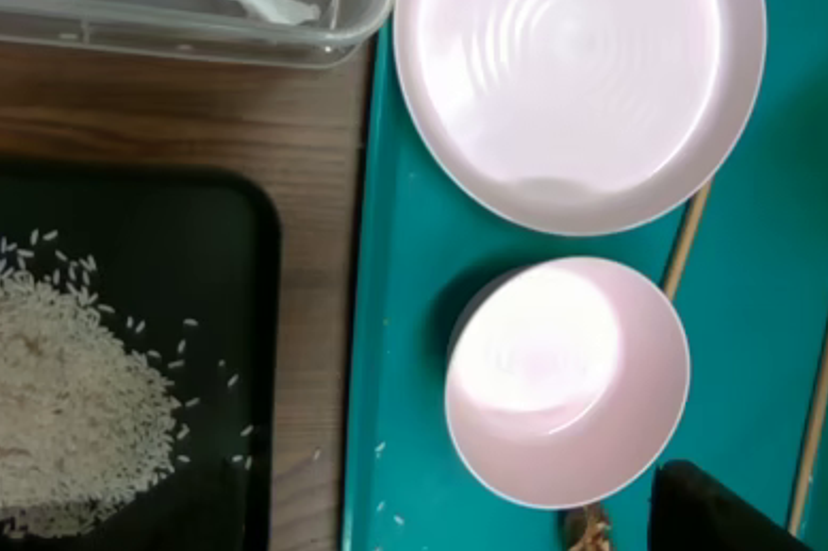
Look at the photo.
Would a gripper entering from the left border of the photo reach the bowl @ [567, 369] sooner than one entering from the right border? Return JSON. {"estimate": "no"}
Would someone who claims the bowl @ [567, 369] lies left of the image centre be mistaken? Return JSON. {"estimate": "yes"}
